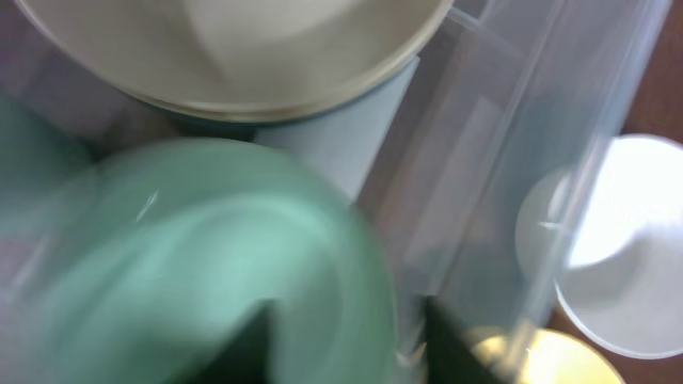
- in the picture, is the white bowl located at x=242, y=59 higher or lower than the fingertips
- higher
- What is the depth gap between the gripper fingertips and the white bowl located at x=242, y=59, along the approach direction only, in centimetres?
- 12.8 centimetres
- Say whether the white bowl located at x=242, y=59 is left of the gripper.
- yep
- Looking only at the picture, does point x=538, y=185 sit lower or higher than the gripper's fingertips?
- higher
